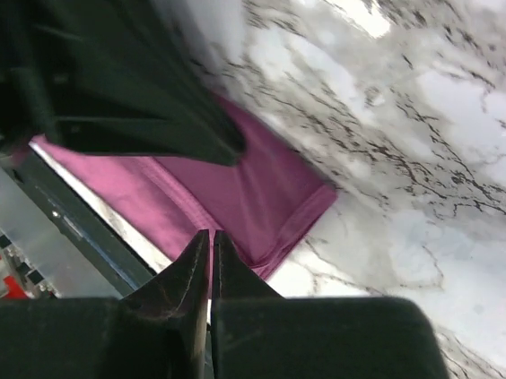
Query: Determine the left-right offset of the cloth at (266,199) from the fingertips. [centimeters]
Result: 2.6 centimeters right
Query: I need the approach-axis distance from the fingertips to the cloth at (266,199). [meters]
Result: 0.026 meters
